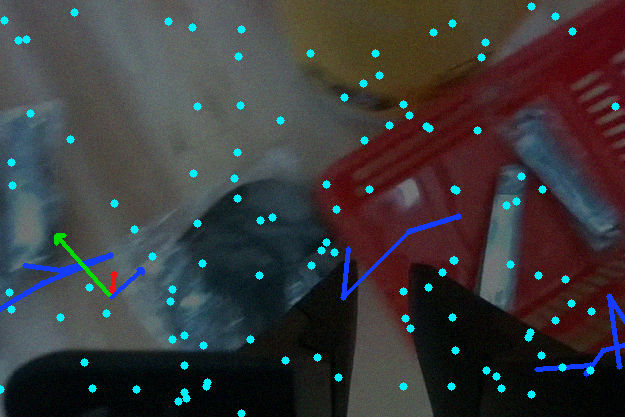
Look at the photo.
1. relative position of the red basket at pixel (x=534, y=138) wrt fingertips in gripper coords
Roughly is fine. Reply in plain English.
8 centimetres to the right, 2 centimetres up and 9 centimetres forward, relative to the hand.
